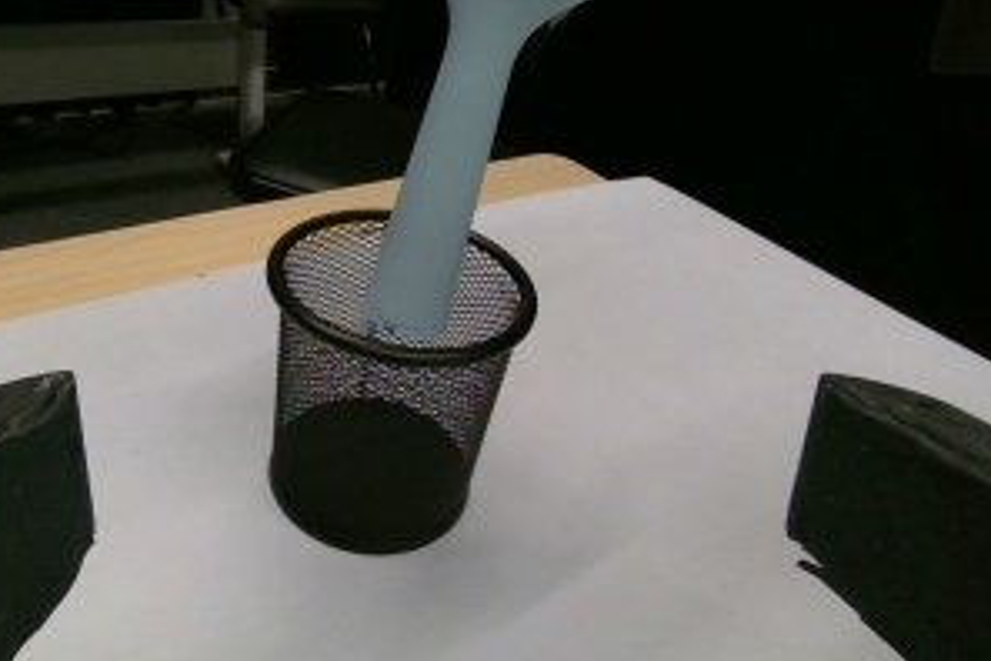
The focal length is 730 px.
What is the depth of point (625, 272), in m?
0.468
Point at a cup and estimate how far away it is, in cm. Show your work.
Pixel: (385, 398)
Endpoints: (278, 382), (498, 382)
Apparent size = 498 - 278 = 220 px
Physical size ≈ 7.4 cm
Distance from the camera = focal length · physical size / apparent size = 730 · 7.4 / 220 = 24.6 cm
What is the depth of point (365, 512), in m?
0.262
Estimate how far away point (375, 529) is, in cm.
26.8
